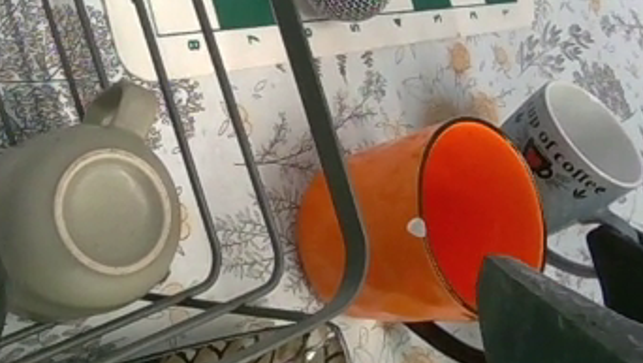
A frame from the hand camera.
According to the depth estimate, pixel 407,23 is 483 millimetres from the camera.
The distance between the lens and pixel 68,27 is 336 millimetres.
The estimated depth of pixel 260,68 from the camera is 403 millimetres.
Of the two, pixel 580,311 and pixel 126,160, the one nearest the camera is pixel 580,311.
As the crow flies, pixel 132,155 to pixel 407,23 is 267 millimetres.
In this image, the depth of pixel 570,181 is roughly 413 millimetres.
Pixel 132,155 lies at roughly 255 millimetres from the camera.
